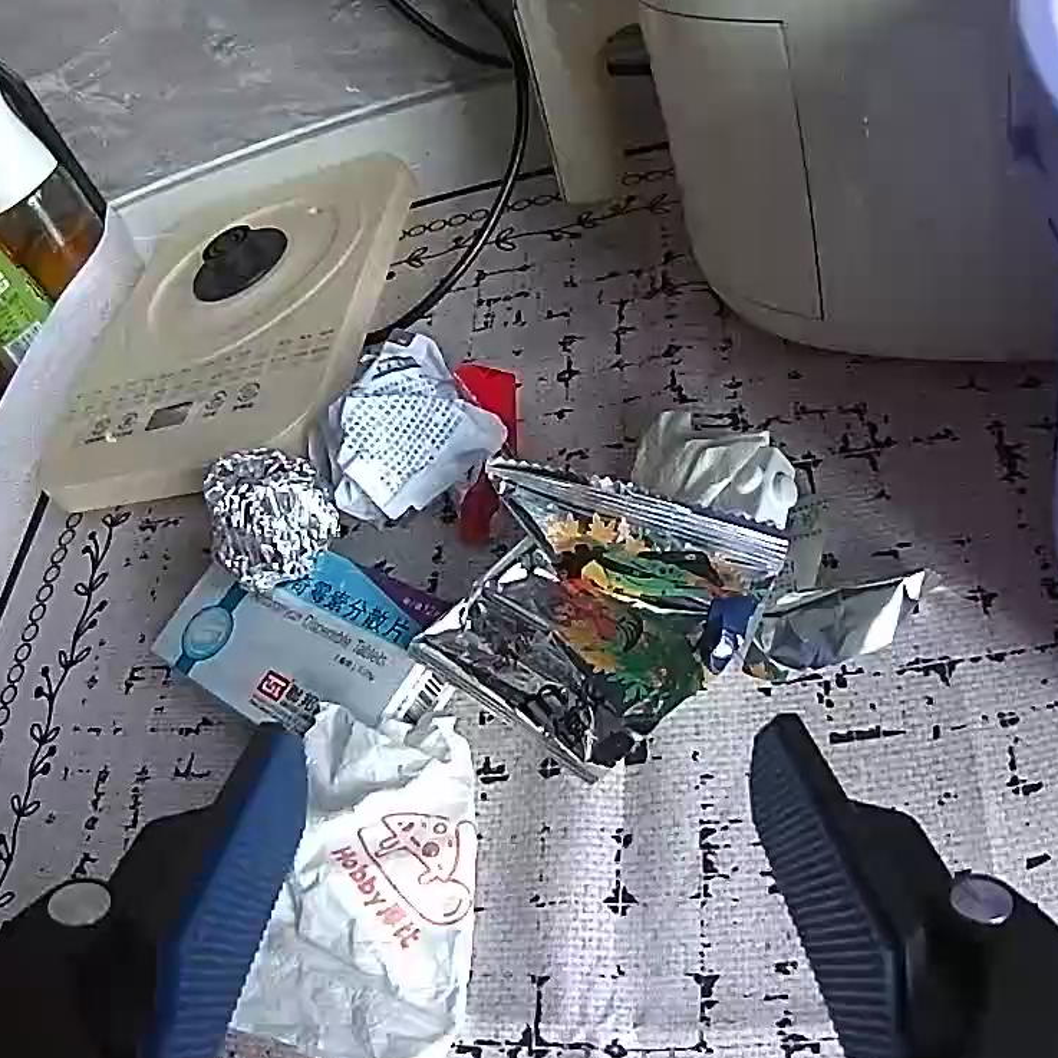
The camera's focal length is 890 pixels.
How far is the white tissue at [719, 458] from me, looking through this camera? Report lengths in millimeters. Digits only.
265

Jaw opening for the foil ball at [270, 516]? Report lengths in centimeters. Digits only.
4.2

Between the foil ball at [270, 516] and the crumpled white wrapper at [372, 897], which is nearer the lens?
crumpled white wrapper

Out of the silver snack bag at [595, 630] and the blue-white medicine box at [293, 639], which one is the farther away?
blue-white medicine box

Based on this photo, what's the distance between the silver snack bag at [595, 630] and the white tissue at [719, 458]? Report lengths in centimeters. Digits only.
7.5

